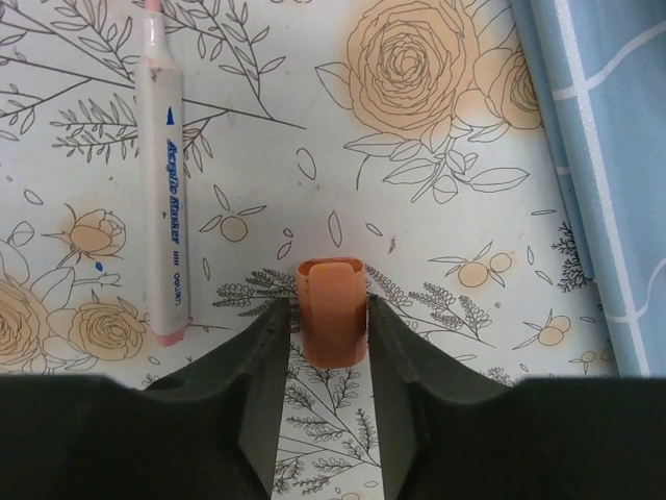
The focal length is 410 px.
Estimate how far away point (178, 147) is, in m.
0.123
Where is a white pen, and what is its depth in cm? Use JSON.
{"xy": [158, 72], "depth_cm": 11.2}
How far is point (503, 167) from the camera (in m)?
0.138
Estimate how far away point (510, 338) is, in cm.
16.6
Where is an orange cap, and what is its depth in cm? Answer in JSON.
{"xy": [331, 283], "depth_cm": 13.6}
